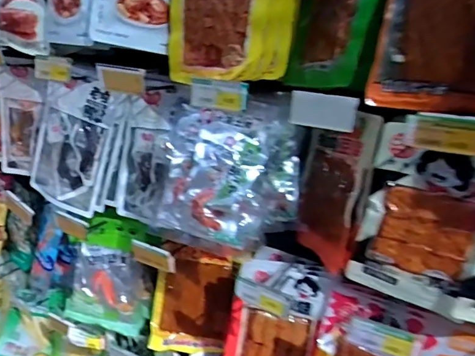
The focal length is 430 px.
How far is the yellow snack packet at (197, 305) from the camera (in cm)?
95.7
